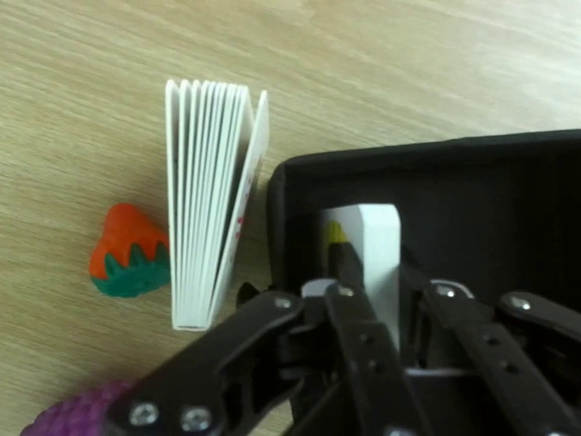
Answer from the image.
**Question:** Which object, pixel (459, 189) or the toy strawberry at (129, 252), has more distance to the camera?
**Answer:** Pixel (459, 189) is further away.

